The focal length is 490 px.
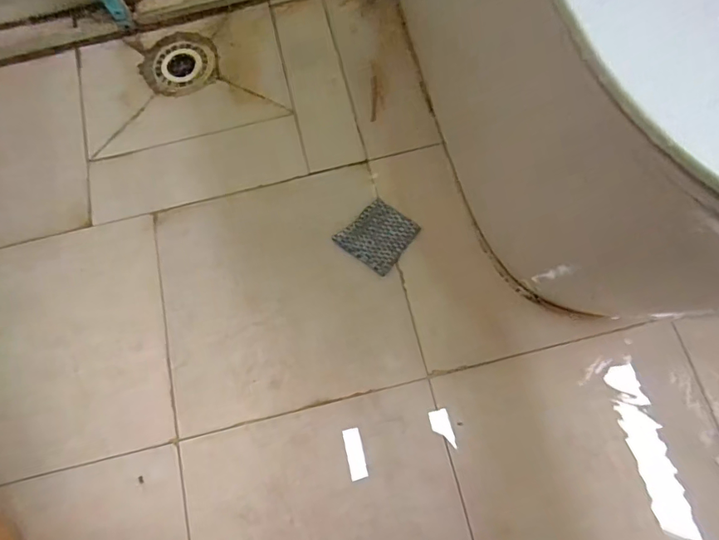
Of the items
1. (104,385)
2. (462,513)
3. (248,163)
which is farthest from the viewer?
(248,163)

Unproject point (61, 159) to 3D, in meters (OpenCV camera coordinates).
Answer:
(-0.425, -0.158, 0.696)

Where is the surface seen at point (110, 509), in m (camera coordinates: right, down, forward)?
(-0.281, 0.269, 0.547)

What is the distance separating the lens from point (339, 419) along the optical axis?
1.862 feet

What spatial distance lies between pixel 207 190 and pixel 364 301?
0.268 metres

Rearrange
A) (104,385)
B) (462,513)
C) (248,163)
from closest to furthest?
1. (462,513)
2. (104,385)
3. (248,163)

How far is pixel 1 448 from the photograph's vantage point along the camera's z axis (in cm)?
58.8

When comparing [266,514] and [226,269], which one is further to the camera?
[226,269]

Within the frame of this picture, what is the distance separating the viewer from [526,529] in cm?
53.9

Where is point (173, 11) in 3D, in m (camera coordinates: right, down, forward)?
(-0.301, -0.419, 0.789)

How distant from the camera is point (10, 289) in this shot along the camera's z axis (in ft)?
2.103

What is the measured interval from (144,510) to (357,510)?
0.241 meters

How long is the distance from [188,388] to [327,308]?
0.195 metres

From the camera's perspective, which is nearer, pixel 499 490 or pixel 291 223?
pixel 499 490

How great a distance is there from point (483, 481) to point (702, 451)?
25.3cm

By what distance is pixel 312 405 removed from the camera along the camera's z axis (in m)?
0.571

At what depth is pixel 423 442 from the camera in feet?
1.846

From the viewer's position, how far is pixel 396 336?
0.596 meters

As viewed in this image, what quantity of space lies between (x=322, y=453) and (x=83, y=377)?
0.314 m

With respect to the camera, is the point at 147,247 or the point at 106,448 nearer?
the point at 106,448

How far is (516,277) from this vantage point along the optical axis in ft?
1.989

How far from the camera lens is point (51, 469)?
564 millimetres

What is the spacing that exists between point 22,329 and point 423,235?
0.536m
